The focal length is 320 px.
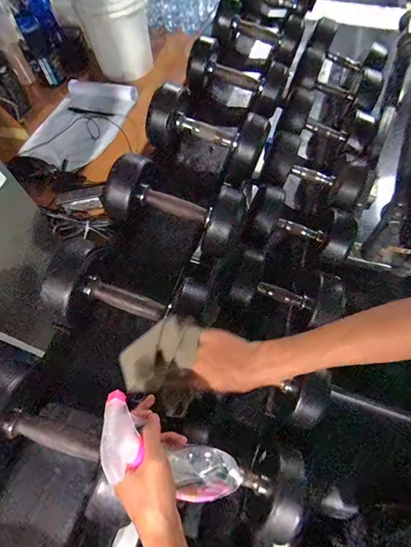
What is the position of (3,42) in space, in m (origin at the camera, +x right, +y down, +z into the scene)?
(-0.622, -0.713, 0.979)

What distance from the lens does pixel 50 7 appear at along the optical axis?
1.041 metres

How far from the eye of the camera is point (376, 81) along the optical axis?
1.187 metres

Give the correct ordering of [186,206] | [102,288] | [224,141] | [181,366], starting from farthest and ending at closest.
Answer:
[224,141], [186,206], [102,288], [181,366]

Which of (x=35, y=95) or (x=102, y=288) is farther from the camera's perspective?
(x=35, y=95)

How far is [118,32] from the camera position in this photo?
0.881 m

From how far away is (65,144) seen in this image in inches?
34.99

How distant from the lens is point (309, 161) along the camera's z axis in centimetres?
119.0

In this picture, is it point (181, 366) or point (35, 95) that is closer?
point (181, 366)

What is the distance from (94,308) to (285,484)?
51.2 cm

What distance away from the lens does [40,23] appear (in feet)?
3.365

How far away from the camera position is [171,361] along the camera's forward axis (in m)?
0.422

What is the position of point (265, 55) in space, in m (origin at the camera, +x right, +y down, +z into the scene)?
(0.181, -0.661, 0.962)

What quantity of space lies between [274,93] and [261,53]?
0.288 metres

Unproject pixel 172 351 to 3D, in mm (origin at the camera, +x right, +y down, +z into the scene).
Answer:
(-43, 102, 418)

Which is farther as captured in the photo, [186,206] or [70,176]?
[70,176]

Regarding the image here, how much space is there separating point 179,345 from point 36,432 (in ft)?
0.749

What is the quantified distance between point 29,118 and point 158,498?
1.069m

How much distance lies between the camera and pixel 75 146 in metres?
0.886

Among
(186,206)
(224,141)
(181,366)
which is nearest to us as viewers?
(181,366)

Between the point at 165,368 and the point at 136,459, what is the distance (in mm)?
117

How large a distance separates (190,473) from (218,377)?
0.379ft

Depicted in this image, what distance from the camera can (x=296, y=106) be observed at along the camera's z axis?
1.158 m
